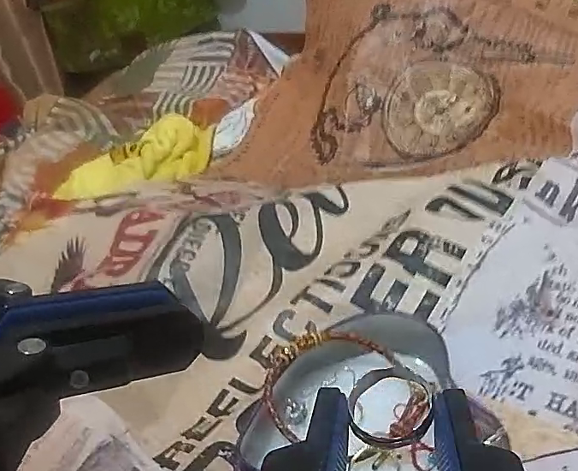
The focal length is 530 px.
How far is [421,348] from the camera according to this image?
217 millimetres

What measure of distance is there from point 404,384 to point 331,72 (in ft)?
1.57

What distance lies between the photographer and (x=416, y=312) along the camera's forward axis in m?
0.27

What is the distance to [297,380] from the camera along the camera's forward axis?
215 mm

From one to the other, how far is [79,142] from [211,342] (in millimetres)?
744

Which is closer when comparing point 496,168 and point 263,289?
point 263,289

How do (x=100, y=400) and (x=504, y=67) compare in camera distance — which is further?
(x=504, y=67)

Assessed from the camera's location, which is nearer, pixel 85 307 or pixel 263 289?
pixel 85 307

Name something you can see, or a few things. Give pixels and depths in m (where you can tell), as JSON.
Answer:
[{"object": "silver ring", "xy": [380, 439]}, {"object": "braided bracelet", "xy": [314, 350]}, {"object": "green bag", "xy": [117, 2], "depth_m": 1.427}]

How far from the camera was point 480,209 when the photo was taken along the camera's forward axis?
1.030 feet

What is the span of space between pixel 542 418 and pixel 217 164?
52.3 cm

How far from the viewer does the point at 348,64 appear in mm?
589

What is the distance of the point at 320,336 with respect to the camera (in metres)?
0.22

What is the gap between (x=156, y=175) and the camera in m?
0.62

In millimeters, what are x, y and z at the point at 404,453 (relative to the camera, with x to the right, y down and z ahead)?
(42, 82, 184)

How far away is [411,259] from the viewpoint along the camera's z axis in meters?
0.28

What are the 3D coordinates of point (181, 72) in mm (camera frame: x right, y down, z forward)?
(-239, -349, 1091)

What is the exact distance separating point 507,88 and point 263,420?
17.52 inches
